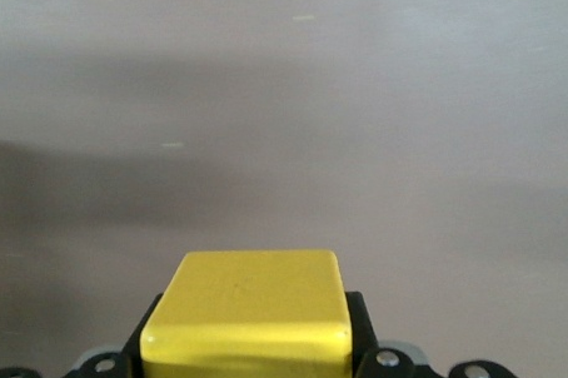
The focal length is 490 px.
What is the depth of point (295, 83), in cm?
35.8
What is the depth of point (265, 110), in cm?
36.3
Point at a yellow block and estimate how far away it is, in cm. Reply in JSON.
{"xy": [247, 333], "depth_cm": 11.7}
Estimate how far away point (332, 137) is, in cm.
36.5
